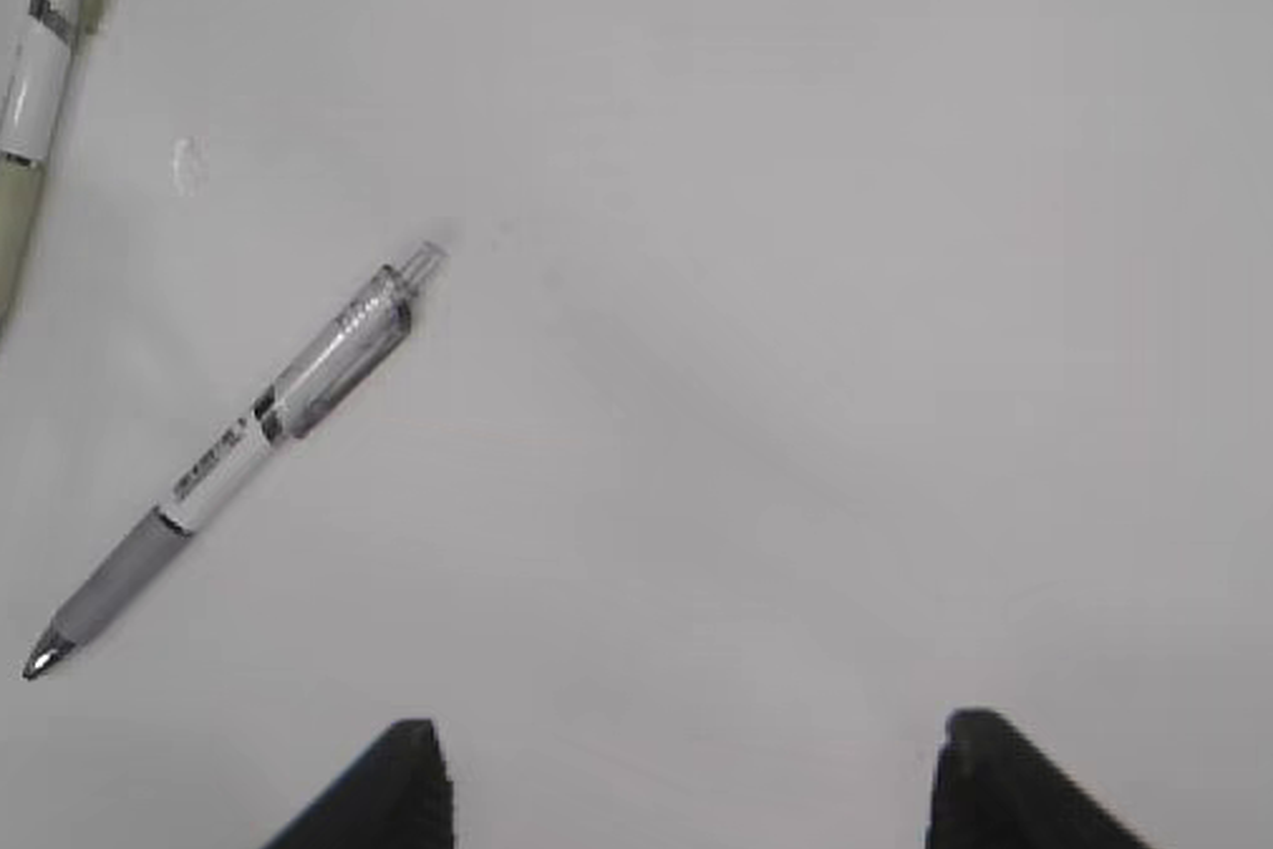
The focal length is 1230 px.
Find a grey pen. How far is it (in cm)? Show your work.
Position in the image: (371, 326)
Edge pixels: (30, 679), (443, 251)
Apparent size = √((443 - 30)² + (679 - 251)²) = 595 px
Real size ≈ 15.1 cm
Distance = focal length · real size / apparent size = 1230 · 15.1 / 595 = 31.2 cm
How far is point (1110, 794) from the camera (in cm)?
34.3
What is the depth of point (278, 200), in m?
0.316
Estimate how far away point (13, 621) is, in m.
0.322
